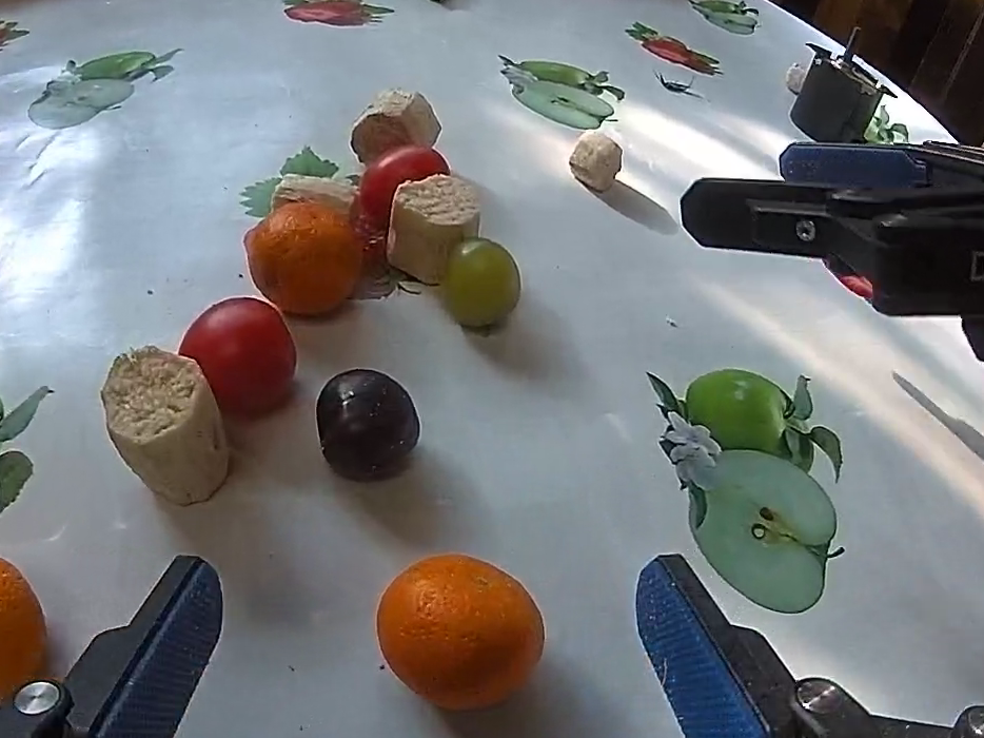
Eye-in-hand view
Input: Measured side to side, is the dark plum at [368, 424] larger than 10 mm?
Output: Yes
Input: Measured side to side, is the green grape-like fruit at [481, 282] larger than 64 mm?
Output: No
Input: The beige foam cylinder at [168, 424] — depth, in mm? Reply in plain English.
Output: From where the picture was taken, the beige foam cylinder at [168, 424] is about 138 mm away.
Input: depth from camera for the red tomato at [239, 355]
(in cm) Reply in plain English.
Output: Measured from the camera, the red tomato at [239, 355] is 17 cm away.
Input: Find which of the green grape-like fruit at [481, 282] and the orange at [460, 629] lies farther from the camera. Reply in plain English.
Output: Depth comparison of the green grape-like fruit at [481, 282] and the orange at [460, 629]: the farther is the green grape-like fruit.
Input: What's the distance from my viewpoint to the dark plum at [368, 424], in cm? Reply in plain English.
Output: The dark plum at [368, 424] appears at a camera distance of 16 cm.
